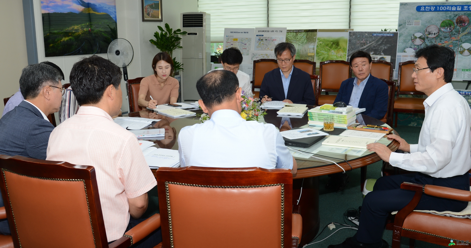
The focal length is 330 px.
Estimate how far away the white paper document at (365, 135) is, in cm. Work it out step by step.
Edge pixels: (342, 132), (382, 136)
Physical span ≈ 26.1 cm
Span in the image = sqrt((382 - 342)^2 + (136 - 132)^2) = 40 px
Depth = focal length * physical span / span in the image = 330 * 26.1 / 40 = 215.3 cm
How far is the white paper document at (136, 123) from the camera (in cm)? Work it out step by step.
Edge pixels: (113, 118), (159, 120)
Physical span ≈ 35.9 cm
Span in the image = sqrt((159 - 113)^2 + (120 - 118)^2) = 46 px
Depth = focal length * physical span / span in the image = 330 * 35.9 / 46 = 257.5 cm
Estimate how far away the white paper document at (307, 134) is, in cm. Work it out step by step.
Edge pixels: (280, 132), (328, 134)
Physical span ≈ 30.9 cm
Span in the image = sqrt((328 - 280)^2 + (134 - 132)^2) = 48 px
Depth = focal length * physical span / span in the image = 330 * 30.9 / 48 = 212.4 cm
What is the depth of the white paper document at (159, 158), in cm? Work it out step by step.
Edge pixels: (145, 158), (179, 156)
Physical span ≈ 18.1 cm
Span in the image = sqrt((179 - 145)^2 + (158 - 156)^2) = 34 px
Depth = focal length * physical span / span in the image = 330 * 18.1 / 34 = 175.7 cm
